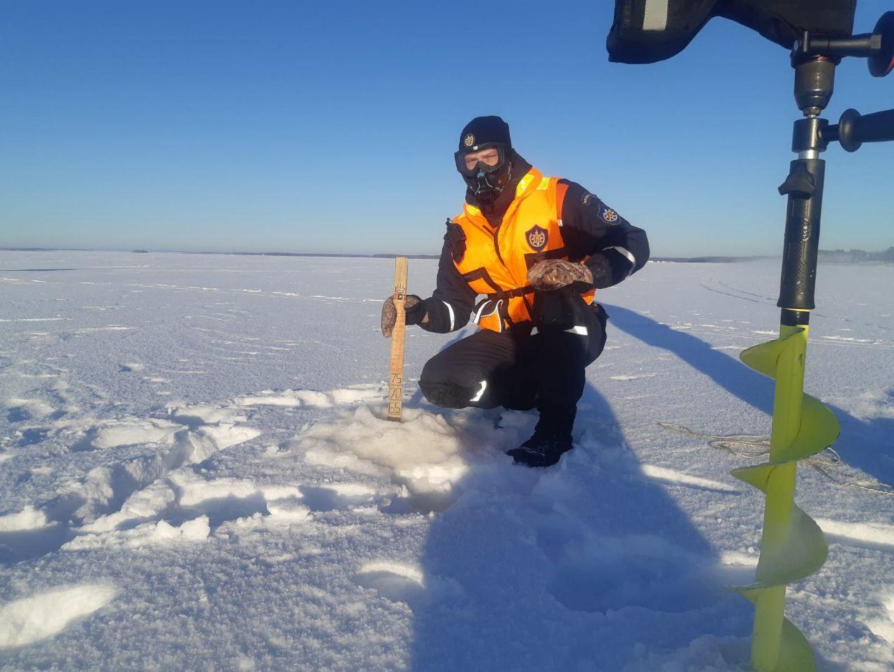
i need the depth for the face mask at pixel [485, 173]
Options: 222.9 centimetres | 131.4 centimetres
222.9 centimetres
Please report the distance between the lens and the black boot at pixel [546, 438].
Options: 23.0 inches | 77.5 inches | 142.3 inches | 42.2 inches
77.5 inches
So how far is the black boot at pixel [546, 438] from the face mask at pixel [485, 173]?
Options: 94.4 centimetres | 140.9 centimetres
94.4 centimetres
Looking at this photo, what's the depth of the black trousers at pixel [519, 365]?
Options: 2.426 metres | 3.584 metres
2.426 metres
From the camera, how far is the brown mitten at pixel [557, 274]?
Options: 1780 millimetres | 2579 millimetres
1780 millimetres
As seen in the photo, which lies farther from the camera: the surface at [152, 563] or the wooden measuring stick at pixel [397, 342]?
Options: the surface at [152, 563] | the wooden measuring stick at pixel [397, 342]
the wooden measuring stick at pixel [397, 342]
